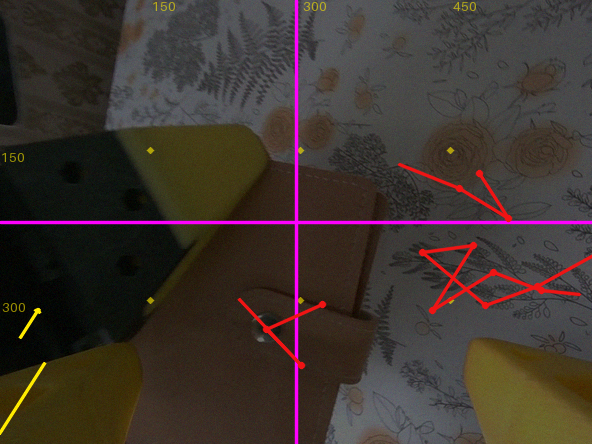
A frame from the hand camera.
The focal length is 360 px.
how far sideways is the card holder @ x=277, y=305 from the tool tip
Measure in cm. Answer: About 0.7 cm to the left, I think.
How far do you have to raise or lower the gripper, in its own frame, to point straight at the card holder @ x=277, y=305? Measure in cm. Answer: Just 0.2 cm up.
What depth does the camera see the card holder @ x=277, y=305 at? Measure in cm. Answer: The depth is 11.0 cm.
